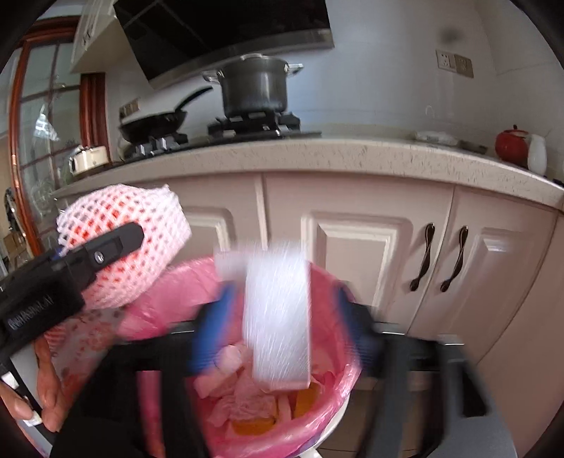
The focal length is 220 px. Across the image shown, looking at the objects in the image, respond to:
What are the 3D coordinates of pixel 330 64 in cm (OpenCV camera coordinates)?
(18.3, -65.0, 64.0)

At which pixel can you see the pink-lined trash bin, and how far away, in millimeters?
(324,311), 236 millimeters

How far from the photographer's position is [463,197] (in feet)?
0.78

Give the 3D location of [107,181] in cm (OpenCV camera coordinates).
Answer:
(-47.2, -13.8, 43.1)

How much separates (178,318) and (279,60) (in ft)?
2.00

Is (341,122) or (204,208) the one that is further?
(341,122)

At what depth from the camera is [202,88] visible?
0.53 m

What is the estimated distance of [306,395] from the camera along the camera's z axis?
0.741 ft

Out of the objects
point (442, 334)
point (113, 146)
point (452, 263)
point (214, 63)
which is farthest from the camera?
point (113, 146)

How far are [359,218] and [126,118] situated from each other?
1563 mm

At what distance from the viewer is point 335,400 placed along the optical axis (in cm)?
10.4

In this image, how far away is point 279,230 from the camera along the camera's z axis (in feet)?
1.19

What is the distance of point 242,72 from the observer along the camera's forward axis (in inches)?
17.32

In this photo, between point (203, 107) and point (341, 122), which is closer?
point (341, 122)

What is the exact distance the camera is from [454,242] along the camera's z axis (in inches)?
10.71

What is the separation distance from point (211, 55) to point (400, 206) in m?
0.92

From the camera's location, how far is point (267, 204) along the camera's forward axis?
348 millimetres

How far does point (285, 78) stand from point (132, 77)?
1.21 metres
